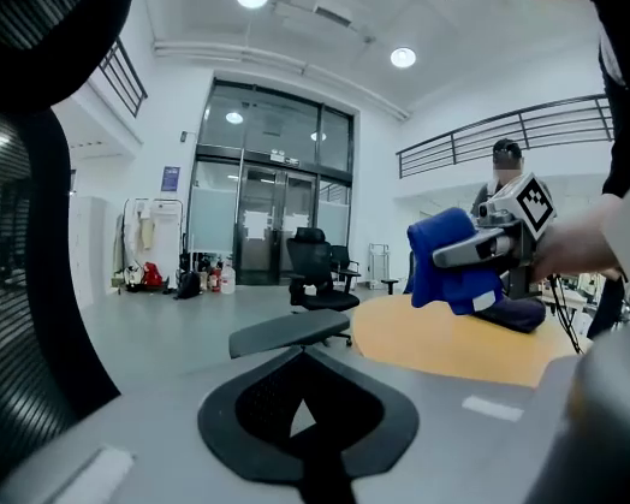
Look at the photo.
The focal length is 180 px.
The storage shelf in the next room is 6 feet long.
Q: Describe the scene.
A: This is a bright, high-ceilinged room with white walls, tall glass doors and railings along an upper level. Office chairs stand around, and a hand on the right holds a gripper device with a blue cloth. A person in a dark cap is in the background.
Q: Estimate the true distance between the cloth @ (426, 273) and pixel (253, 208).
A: 11.6 feet.
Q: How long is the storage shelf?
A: 6 feet
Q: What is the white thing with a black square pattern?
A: It is a printed fiducial marker mounted on the gripper device.
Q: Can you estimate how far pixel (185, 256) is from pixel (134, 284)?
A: 3.2 feet.
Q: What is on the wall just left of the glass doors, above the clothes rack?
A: A small blue poster or sign
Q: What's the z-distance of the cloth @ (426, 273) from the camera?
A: 0.8 feet.
